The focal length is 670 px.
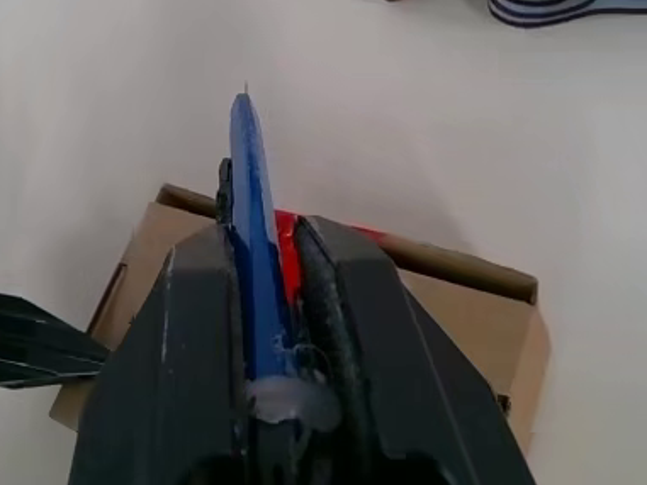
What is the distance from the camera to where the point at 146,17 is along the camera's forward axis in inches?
14.90

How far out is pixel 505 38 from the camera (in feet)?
1.001

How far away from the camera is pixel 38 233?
337mm

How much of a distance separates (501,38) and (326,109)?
0.274 feet

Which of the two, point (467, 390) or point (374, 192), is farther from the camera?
point (374, 192)

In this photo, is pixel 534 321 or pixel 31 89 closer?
pixel 534 321

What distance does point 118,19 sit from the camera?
0.385 metres

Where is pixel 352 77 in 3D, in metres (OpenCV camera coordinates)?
(0.014, -0.079, 0.320)

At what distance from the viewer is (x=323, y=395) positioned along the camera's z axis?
0.220 ft

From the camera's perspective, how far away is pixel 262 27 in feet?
1.142

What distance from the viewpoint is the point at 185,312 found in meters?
0.069

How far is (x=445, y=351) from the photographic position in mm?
70

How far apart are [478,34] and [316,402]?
0.276 m

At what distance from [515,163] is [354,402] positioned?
23.4 cm

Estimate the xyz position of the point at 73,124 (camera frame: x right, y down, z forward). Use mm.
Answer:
(-140, -66, 361)

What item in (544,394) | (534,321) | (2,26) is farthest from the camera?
(2,26)

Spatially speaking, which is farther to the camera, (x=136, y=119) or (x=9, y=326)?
(x=136, y=119)

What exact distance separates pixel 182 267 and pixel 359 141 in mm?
236

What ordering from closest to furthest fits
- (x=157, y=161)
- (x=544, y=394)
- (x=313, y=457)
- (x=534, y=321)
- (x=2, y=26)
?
(x=313, y=457), (x=534, y=321), (x=544, y=394), (x=157, y=161), (x=2, y=26)

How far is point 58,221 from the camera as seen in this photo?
13.24 inches

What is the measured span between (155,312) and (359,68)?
26.9 cm

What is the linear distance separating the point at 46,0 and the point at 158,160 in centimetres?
17.2

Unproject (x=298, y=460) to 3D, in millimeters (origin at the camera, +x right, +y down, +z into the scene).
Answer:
(-2, 20, 63)
